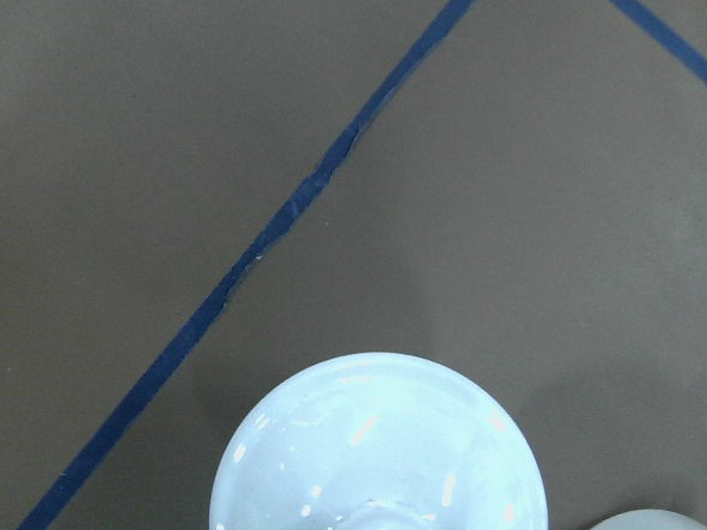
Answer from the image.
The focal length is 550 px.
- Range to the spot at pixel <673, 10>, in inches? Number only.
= 10.9
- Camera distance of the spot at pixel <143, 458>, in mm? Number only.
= 240
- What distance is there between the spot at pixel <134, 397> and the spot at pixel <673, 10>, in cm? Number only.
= 31.7
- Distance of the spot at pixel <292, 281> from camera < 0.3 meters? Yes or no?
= Yes.
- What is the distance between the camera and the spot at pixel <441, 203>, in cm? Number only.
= 26.0
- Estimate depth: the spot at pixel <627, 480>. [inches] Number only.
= 10.3
